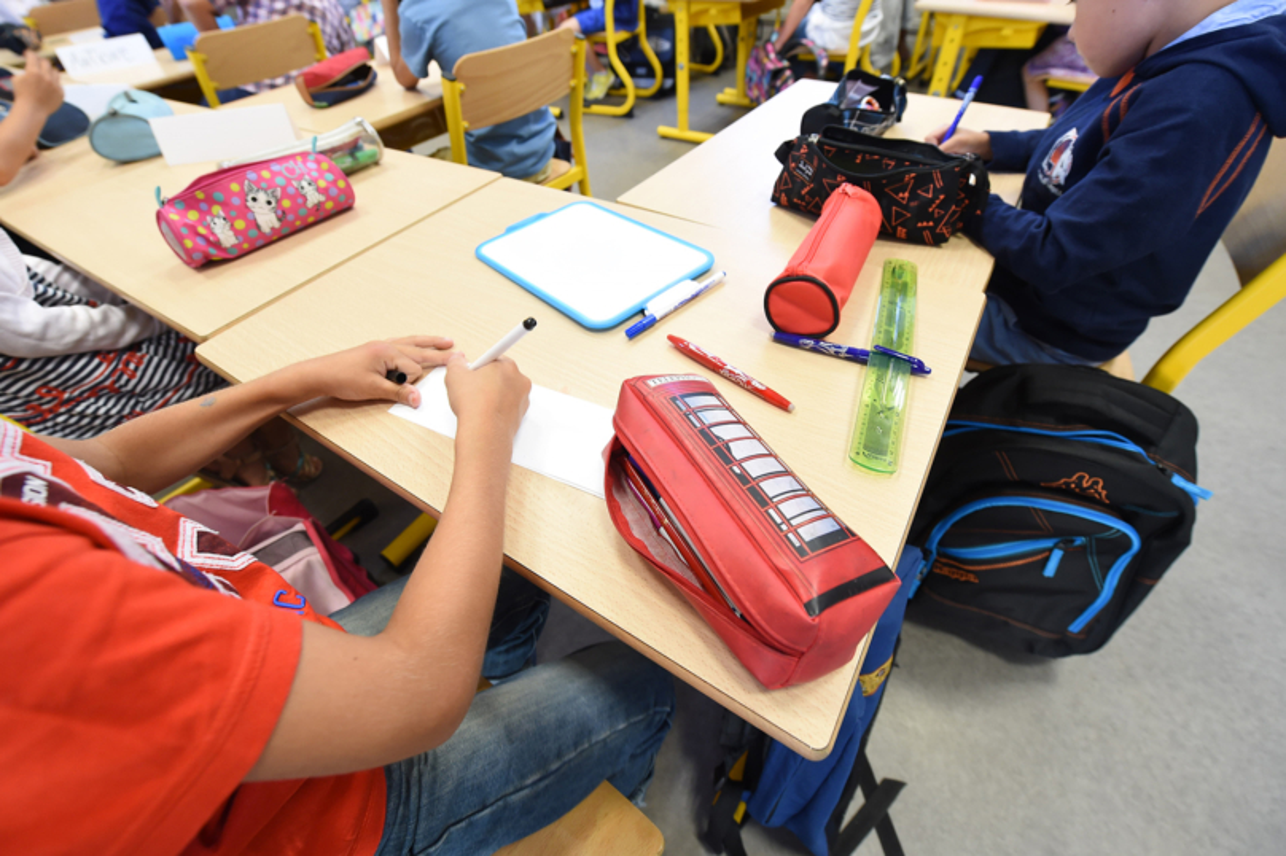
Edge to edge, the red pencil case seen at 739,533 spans 3.8 inches.
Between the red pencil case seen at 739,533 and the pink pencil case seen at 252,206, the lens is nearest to the red pencil case.
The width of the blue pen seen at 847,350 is 0.4 inches.
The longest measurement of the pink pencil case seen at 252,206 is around 8.3 inches.
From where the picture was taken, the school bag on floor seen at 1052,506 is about 26.0 inches away.
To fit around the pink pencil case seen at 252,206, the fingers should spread 3.5 inches.
